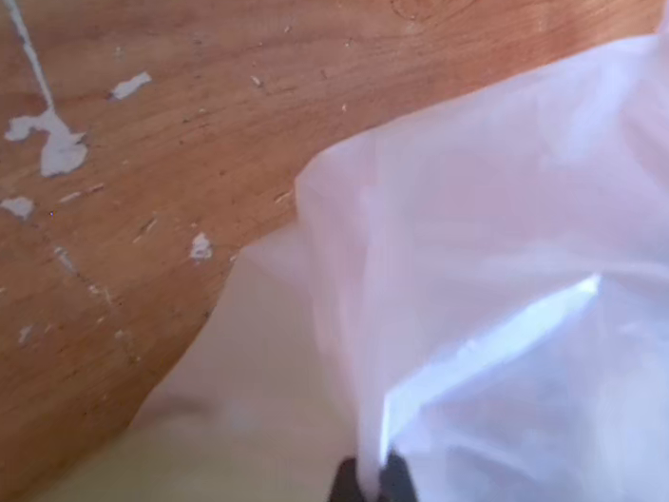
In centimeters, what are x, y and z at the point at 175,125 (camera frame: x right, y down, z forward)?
(-3.9, -3.0, 15.9)

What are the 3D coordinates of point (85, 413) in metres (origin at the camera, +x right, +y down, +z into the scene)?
(-0.056, 0.032, 0.156)

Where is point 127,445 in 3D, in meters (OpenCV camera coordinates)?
(-0.048, 0.041, 0.164)

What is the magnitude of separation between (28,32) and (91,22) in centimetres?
1.4

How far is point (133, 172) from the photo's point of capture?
0.153 metres

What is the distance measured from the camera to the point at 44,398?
0.149 m

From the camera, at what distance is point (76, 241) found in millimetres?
147

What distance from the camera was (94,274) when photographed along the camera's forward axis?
152 mm

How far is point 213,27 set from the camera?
0.161 m

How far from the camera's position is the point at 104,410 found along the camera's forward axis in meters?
0.160

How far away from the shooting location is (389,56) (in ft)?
0.695

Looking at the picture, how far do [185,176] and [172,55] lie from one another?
2.9 centimetres

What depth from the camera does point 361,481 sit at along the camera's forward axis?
0.092 m

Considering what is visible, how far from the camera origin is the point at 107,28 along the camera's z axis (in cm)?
14.2
